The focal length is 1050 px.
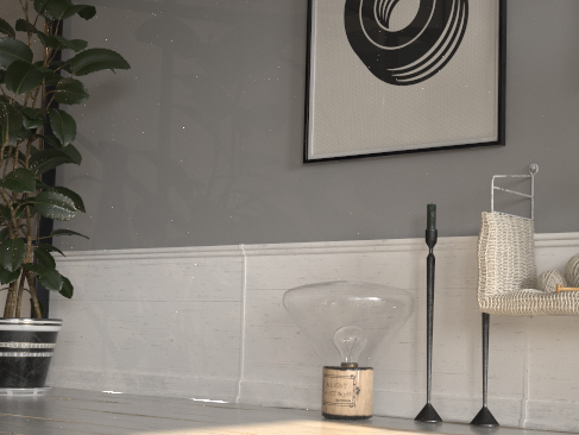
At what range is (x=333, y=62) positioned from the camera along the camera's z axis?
3826 mm

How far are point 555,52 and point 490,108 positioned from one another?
269 mm

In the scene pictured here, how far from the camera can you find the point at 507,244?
308 cm

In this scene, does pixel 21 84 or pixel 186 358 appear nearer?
pixel 21 84

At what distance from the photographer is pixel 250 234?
159 inches

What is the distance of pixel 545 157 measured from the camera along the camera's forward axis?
3.28 metres

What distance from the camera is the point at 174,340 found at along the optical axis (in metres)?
4.23

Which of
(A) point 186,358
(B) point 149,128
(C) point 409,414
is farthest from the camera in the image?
(B) point 149,128

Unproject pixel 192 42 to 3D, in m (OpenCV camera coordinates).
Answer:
(-0.40, -0.72, 4.34)

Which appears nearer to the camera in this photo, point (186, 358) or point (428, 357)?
point (428, 357)

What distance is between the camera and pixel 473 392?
3355 millimetres

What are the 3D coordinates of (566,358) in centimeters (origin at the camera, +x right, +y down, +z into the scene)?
(84, 43, 317)

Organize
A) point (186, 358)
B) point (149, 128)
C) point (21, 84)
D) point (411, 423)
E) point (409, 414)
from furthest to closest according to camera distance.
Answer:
1. point (149, 128)
2. point (186, 358)
3. point (21, 84)
4. point (409, 414)
5. point (411, 423)

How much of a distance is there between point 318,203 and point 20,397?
1314mm

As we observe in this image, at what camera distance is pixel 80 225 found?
467 centimetres

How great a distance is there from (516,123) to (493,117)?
0.08 meters

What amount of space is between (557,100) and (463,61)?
0.36 metres

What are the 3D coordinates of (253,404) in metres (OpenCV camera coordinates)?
(-0.13, 0.69, 3.88)

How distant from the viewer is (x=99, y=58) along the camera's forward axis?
4192 mm

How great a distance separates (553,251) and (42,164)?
2198mm

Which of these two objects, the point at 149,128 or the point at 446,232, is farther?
the point at 149,128

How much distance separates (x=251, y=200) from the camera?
404 centimetres

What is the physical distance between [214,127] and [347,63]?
2.26 feet
